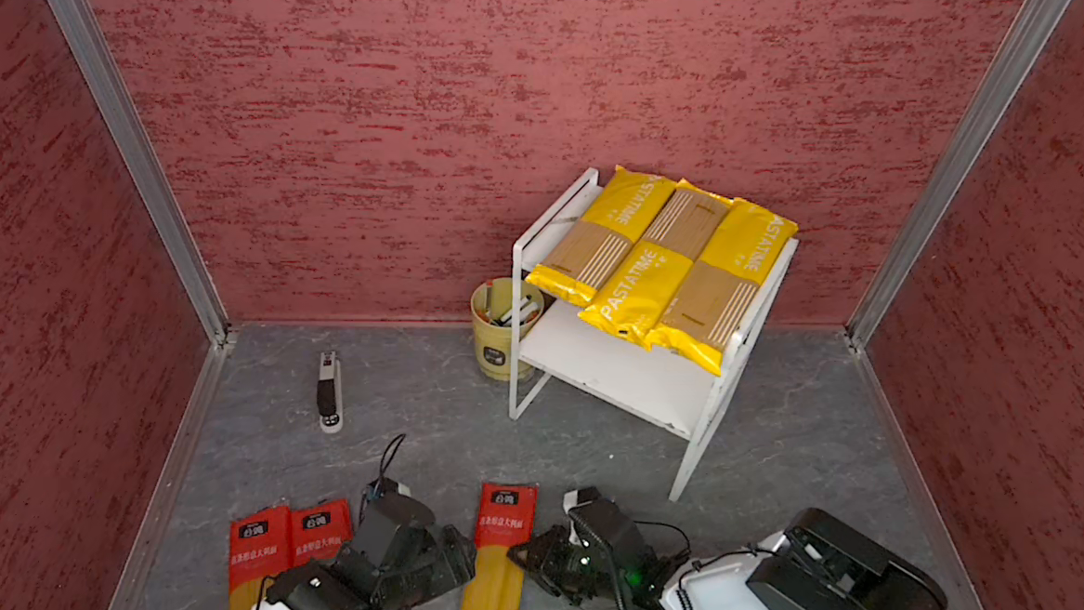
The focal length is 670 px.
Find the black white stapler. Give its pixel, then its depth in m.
(330, 369), 1.113 m
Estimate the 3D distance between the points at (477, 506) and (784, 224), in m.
0.57
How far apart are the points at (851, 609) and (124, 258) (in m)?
1.00
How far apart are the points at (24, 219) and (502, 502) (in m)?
0.68
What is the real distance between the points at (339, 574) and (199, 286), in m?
0.75
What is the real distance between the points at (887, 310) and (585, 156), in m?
0.63
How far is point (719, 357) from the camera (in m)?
0.72
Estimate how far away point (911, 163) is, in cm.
101.1
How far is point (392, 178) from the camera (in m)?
1.02
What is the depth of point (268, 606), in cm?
56.3
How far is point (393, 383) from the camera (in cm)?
115.5
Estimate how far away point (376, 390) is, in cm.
114.5
